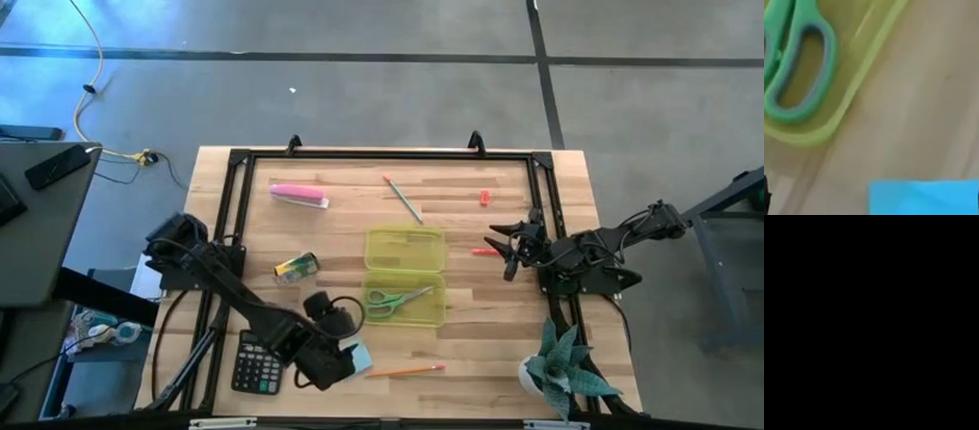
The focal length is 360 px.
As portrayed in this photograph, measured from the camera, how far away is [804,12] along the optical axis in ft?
0.769

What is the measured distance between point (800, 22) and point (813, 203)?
0.115 meters

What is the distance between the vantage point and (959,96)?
0.776ft

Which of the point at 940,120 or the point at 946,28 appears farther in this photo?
the point at 946,28

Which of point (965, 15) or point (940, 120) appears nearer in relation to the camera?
point (940, 120)

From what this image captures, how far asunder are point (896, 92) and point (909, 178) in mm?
56

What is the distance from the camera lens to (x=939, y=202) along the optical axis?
0.209 metres

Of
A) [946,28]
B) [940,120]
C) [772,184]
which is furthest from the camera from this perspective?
[946,28]

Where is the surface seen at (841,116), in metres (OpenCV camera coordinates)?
(-0.018, 0.006, 0.217)

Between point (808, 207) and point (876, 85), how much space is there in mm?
88

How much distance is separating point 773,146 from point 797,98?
1.31 inches

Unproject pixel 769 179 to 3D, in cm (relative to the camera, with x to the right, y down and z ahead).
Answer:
(-6.1, 4.3, 20.7)

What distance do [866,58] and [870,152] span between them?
6.2 cm

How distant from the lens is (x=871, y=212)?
0.667 ft

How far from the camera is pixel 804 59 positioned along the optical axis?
0.770 feet

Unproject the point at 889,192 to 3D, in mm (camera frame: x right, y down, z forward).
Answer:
(10, 50, 208)

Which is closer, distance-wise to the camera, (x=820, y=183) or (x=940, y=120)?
(x=820, y=183)

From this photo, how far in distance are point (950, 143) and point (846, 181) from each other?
0.069 m

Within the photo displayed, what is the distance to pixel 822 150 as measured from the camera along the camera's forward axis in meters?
0.216

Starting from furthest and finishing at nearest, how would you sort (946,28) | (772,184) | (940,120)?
(946,28) → (940,120) → (772,184)

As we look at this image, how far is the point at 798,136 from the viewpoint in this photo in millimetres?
208

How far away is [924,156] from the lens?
0.220m

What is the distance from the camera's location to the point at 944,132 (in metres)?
0.227
